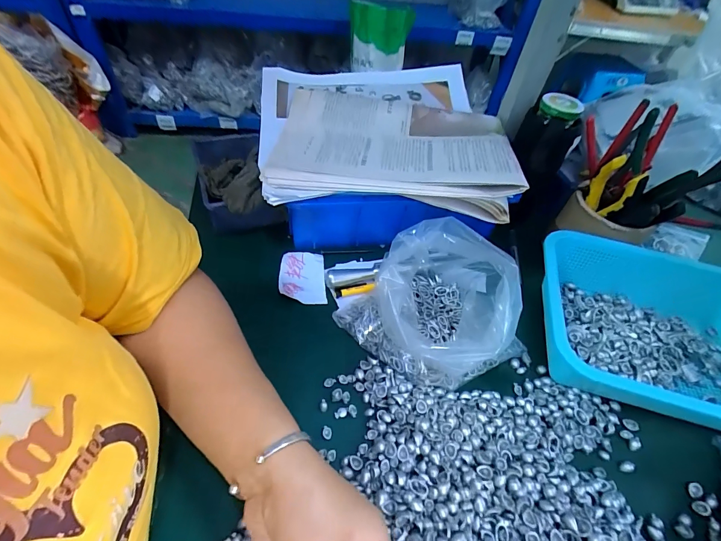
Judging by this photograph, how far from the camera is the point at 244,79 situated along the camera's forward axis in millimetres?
2495

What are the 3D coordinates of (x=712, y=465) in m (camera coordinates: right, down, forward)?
(0.332, 0.184, 0.343)

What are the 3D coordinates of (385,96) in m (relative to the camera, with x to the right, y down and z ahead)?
(0.036, -0.255, 0.531)

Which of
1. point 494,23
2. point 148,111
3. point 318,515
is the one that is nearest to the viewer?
point 318,515

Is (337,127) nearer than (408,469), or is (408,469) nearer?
(408,469)

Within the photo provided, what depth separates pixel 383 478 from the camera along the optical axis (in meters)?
0.298

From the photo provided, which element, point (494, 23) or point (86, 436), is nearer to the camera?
point (86, 436)

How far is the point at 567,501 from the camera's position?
0.970 feet

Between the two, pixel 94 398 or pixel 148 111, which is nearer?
pixel 94 398

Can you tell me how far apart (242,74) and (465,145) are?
8.424 feet

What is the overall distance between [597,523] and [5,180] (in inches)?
16.98

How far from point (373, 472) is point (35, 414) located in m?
0.235

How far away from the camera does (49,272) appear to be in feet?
0.560

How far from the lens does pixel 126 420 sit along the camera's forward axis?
0.201 m

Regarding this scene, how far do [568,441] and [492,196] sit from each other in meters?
0.246

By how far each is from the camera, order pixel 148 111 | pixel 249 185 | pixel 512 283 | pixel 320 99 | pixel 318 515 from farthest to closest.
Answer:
1. pixel 148 111
2. pixel 320 99
3. pixel 249 185
4. pixel 512 283
5. pixel 318 515

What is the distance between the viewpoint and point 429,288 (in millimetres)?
406

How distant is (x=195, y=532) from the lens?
270 mm

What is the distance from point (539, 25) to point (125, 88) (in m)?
2.490

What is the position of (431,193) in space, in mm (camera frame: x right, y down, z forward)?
(76, -83, 389)

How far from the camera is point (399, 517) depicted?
0.277 meters

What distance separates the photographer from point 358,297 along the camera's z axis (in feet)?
1.383

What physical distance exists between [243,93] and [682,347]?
259.6 centimetres
